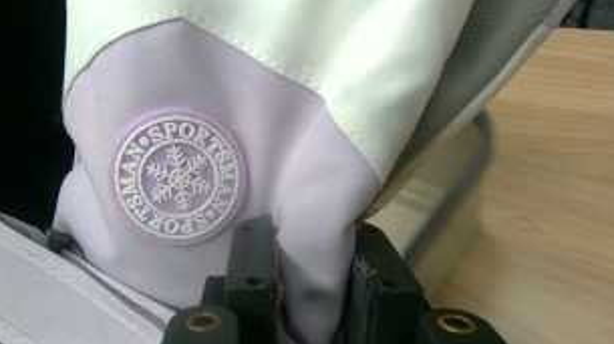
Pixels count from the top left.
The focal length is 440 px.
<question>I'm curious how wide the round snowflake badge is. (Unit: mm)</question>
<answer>27 millimetres</answer>
